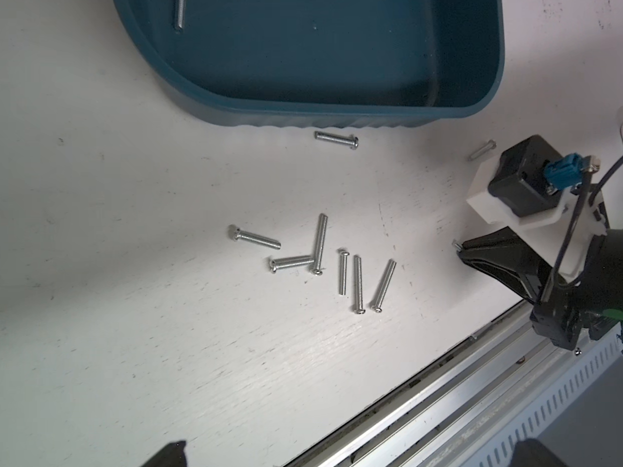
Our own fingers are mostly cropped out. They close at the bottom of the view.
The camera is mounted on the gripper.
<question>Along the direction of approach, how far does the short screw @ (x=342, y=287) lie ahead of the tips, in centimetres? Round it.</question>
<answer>Roughly 17 cm.</answer>
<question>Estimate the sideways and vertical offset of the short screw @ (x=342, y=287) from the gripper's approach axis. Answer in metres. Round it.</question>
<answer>It's 0.01 m to the left and 0.05 m down.</answer>
